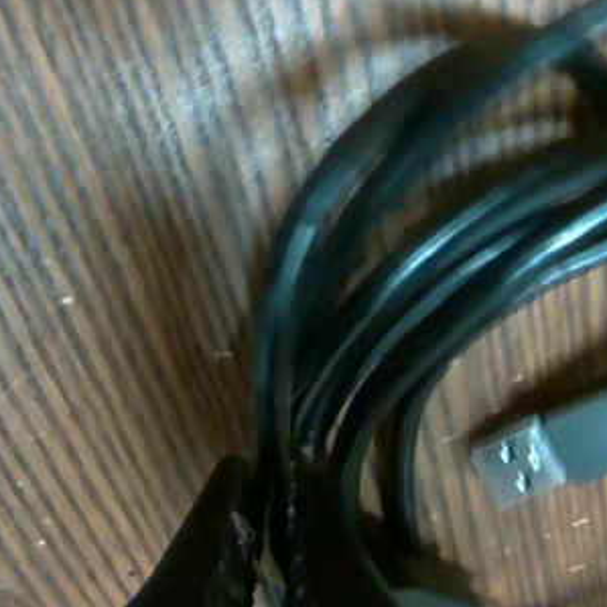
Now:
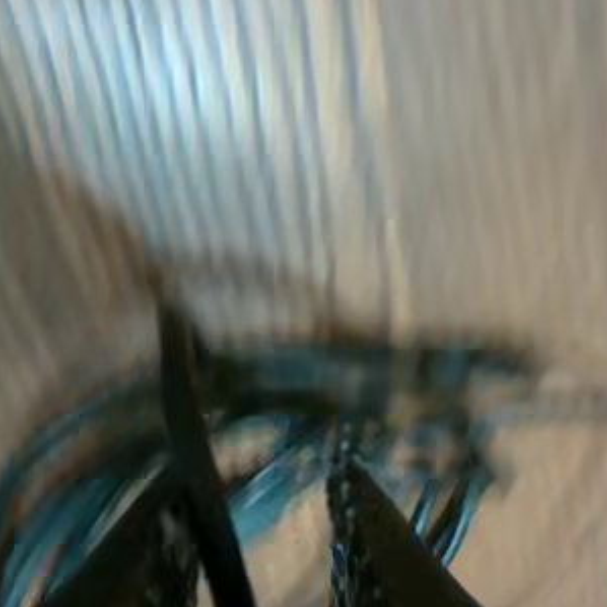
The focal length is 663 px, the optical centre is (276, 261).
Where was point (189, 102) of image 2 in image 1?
out of view
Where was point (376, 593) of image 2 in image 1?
on the gripper
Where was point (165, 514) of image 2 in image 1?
on the gripper
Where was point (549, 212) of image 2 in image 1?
out of view
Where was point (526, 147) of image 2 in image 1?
out of view
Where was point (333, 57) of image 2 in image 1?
out of view
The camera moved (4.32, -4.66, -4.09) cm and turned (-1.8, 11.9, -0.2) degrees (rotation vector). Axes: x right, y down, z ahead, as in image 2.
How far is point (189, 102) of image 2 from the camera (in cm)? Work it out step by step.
In image 1: out of view, so can't triangulate
Estimated depth ≈ 12.3 cm
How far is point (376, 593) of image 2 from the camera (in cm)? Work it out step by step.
In image 1: it moves with the camera, so can't triangulate
Estimated depth ≈ 6.4 cm
